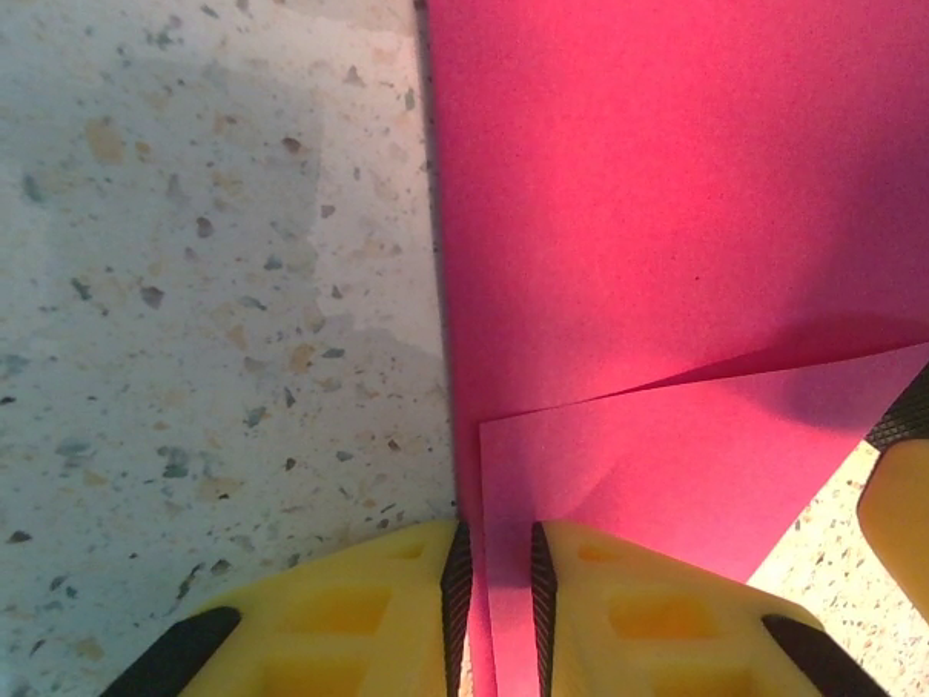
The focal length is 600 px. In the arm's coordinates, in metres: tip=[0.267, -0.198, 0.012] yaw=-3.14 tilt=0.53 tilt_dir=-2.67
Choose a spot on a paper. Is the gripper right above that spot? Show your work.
Paper: at (700, 166)
Where the gripper would land: (498, 546)
Error right in the image ~ 0.030 m
Error up in the image ~ 0.058 m
Image right, in the arm's axes = (cos(yaw), sin(yaw)) = (cos(-3.14), sin(-3.14)) = (-1.000, -0.002)
Image up, in the arm's axes = (-sin(yaw), cos(yaw)) = (0.002, -1.000)
Move = error right * image right + error up * image up = 0.030 * (-1.000, -0.002) + 0.058 * (0.002, -1.000) = (-0.030, -0.058) m
Target = tip + move = (0.267, -0.198) + (-0.030, -0.058) = (0.237, -0.256) m
Distance to move = sqrt((-0.030)**2 + (-0.058)**2) = 0.065 m
Lined up (within 0.02 m)? 0.065 >= 0.02, so no
